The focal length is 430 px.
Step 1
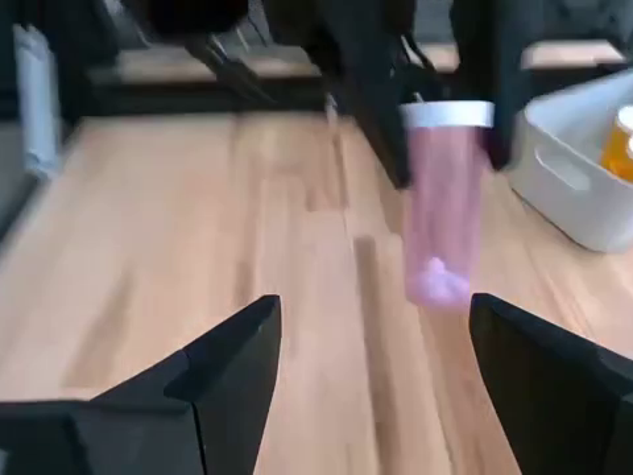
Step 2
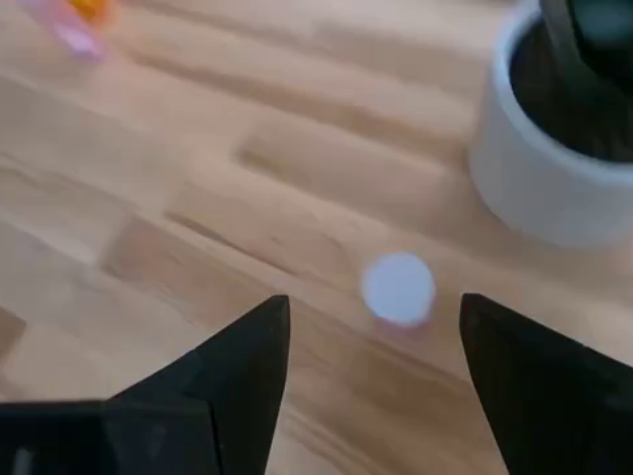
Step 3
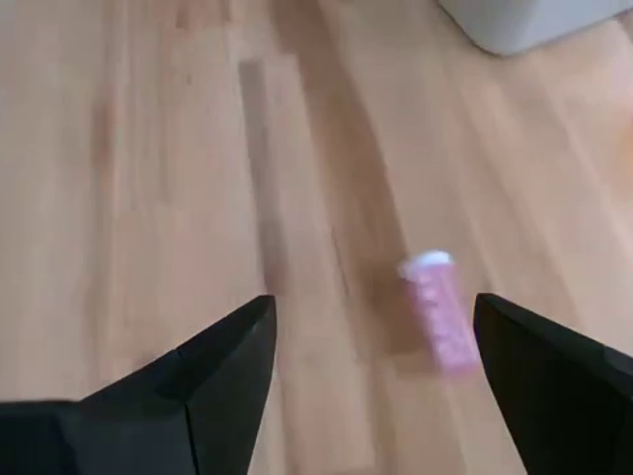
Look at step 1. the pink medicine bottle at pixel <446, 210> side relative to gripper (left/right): right
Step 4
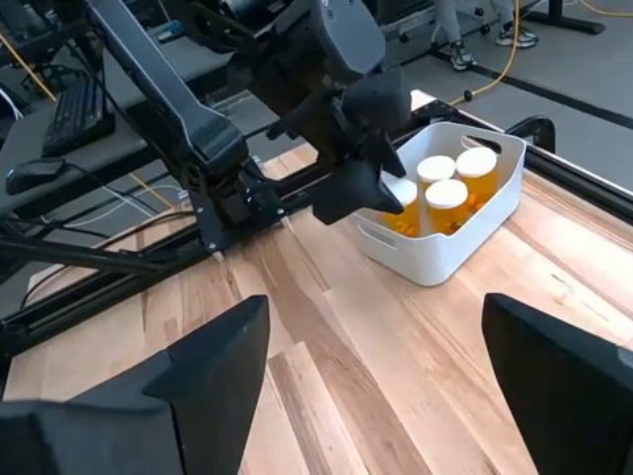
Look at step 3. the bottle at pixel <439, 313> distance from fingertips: 143 mm
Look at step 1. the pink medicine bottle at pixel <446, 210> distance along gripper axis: 34 mm
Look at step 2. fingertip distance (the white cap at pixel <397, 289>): 113 mm
